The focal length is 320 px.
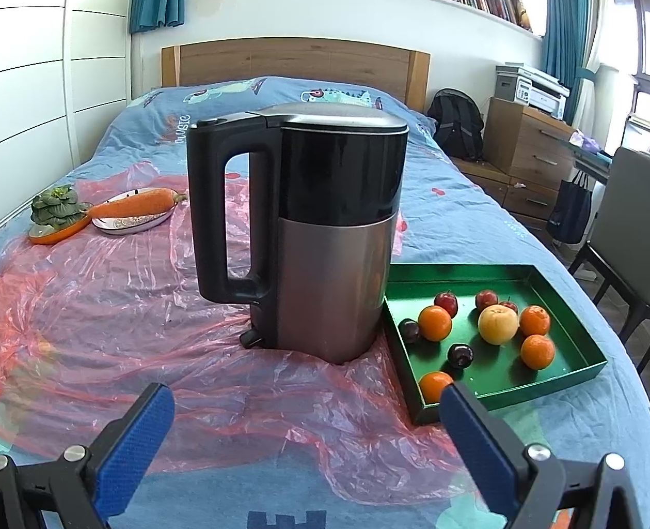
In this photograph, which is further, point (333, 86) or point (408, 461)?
point (333, 86)

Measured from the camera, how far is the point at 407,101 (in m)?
1.629

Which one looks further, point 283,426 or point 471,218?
point 471,218

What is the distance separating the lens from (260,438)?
226 mm

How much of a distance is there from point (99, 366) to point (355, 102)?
1378 mm

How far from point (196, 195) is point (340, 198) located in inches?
4.02

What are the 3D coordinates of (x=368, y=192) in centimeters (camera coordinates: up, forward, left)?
(5.4, 23.2, -3.3)

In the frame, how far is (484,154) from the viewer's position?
175.8 cm

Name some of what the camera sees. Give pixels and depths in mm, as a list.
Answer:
- kettle (316,235): 244 mm
- orange dish (58,233): 469 mm
- green tray (569,328): 361 mm
- white patterned plate (125,225): 511 mm

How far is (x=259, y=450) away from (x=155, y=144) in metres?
1.245

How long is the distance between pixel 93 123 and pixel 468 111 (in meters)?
2.097

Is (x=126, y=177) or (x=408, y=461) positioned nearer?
(x=408, y=461)

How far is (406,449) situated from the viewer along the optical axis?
0.223 meters

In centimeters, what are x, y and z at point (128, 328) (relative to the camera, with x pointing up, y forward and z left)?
(-7.2, 32.0, 23.2)

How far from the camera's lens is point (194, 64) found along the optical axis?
1.496m

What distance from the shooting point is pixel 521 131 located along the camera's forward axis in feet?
4.516

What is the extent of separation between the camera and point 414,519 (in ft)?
0.582

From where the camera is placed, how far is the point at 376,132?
208mm
